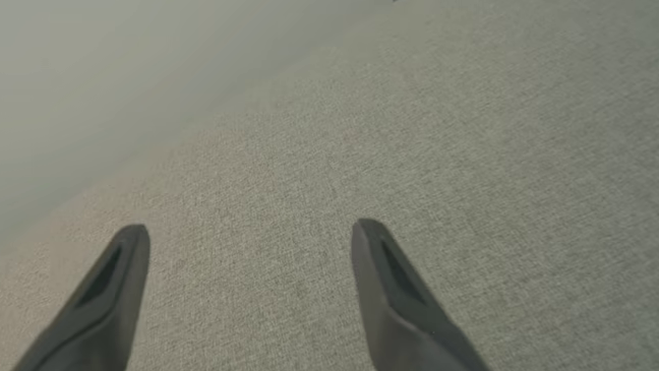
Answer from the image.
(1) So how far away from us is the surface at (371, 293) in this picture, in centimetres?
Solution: about 9 cm
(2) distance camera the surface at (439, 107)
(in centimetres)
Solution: about 29 cm
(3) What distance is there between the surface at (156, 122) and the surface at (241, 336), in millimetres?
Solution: about 546 mm
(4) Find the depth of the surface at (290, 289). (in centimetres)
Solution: about 25 cm
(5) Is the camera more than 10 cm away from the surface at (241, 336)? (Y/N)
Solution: Y
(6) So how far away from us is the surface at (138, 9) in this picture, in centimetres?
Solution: about 61 cm
